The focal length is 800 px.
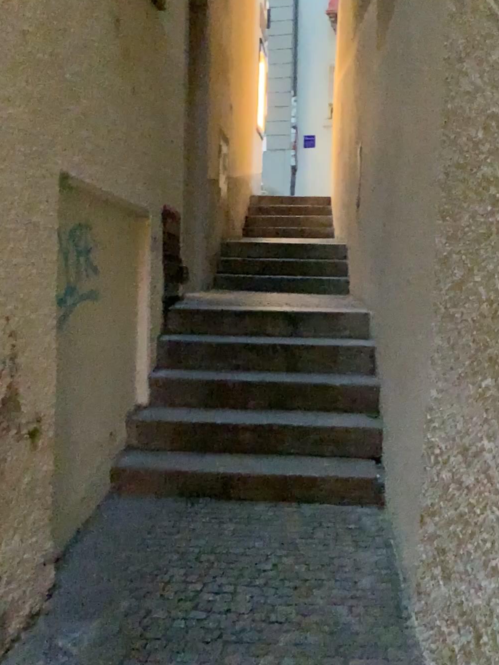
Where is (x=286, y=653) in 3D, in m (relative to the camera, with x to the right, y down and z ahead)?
(0.11, 0.99, 2.47)

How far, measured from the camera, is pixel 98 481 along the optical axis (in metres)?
3.94

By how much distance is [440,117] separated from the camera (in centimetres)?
249

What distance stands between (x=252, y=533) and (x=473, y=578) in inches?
70.4

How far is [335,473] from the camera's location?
3846 millimetres

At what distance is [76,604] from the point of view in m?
2.76

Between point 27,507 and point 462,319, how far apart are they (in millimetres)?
1574

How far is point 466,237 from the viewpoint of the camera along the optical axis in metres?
2.01

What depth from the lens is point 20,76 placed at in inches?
94.5

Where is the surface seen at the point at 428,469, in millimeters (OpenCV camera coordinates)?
(548, 420, 2423)

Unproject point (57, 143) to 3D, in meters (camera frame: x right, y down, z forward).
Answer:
(-0.68, -0.67, 2.85)

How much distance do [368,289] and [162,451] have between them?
5.01 ft

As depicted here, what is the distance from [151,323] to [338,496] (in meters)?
1.61

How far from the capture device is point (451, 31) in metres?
2.34

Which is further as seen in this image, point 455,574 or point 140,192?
point 140,192

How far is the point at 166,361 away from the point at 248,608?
229 cm

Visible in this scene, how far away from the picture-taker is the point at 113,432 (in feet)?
13.7

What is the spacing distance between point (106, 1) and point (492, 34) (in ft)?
7.00

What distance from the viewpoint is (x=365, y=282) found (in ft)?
16.2
